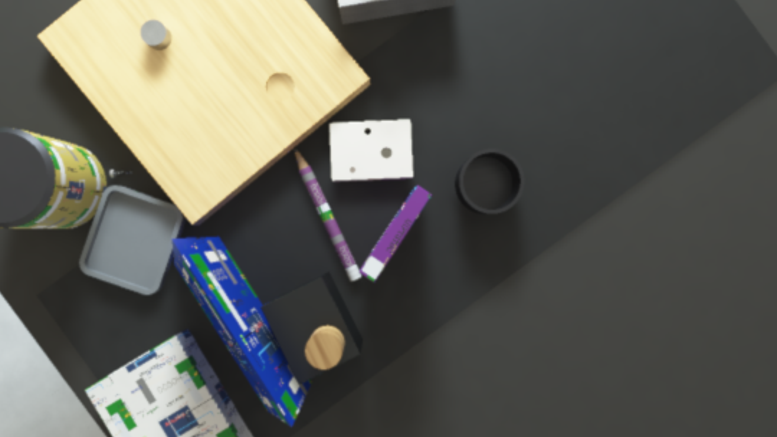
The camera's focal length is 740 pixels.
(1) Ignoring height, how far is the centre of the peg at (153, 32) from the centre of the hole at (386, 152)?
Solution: 21.4 cm
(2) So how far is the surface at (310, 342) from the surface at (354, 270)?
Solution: 11.7 cm
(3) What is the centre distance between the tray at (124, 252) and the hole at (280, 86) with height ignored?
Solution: 18.2 cm
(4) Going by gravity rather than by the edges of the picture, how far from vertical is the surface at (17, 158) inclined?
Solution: 90 deg
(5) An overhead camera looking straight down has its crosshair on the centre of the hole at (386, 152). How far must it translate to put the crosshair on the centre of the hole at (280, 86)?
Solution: 10.5 cm
